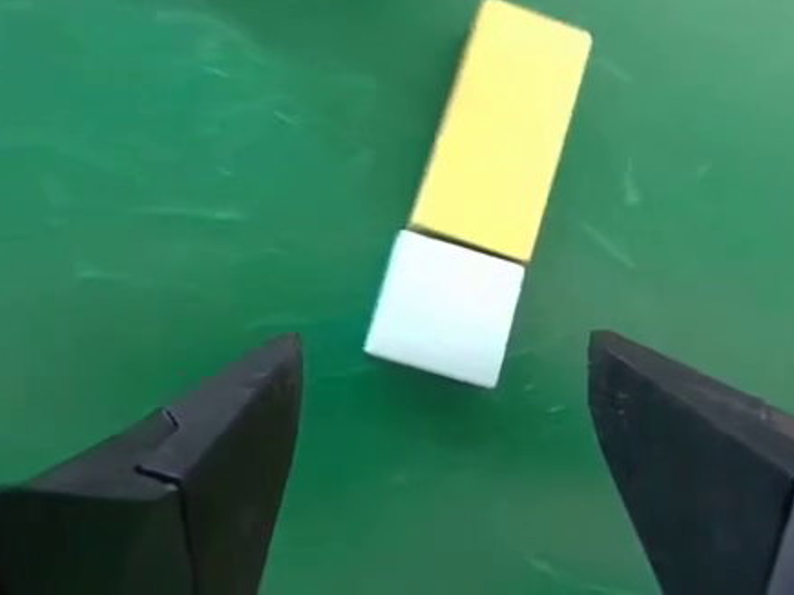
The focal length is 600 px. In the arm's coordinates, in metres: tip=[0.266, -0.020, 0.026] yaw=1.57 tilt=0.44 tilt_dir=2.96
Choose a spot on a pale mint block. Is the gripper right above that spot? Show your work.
Pale mint block: pixel (446, 309)
Spot straight below the gripper: (436, 352)
Error right in the image: about 0.003 m
Error up in the image: about 0.010 m
Image right, in the arm's axes = (cos(yaw), sin(yaw)) = (cos(1.57), sin(1.57)) = (0.001, 1.000)
Image up, in the arm's axes = (-sin(yaw), cos(yaw)) = (-1.000, 0.001)
Move = error right * image right + error up * image up = 0.003 * (0.001, 1.000) + 0.010 * (-1.000, 0.001) = (-0.010, 0.003) m
Goal = tip + move = (0.266, -0.020) + (-0.010, 0.003) = (0.256, -0.017) m
Length of the move = sqrt((-0.010)^2 + 0.003^2) = 0.010 m
Lined up (within 0.02 m)? 0.010 < 0.02, so yes
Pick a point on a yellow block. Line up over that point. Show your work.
Yellow block: pixel (501, 119)
Spot straight below the gripper: (436, 352)
Error right in the image: about 0.017 m
Error up in the image: about 0.057 m
Image right, in the arm's axes = (cos(yaw), sin(yaw)) = (cos(1.57), sin(1.57)) = (0.001, 1.000)
Image up, in the arm's axes = (-sin(yaw), cos(yaw)) = (-1.000, 0.001)
Move = error right * image right + error up * image up = 0.017 * (0.001, 1.000) + 0.057 * (-1.000, 0.001) = (-0.057, 0.017) m
Goal = tip + move = (0.266, -0.020) + (-0.057, 0.017) = (0.209, -0.003) m
Length of the move = sqrt((-0.057)^2 + 0.017^2) = 0.059 m
Lined up already (within 0.02 m)? 0.059 >= 0.02, so no
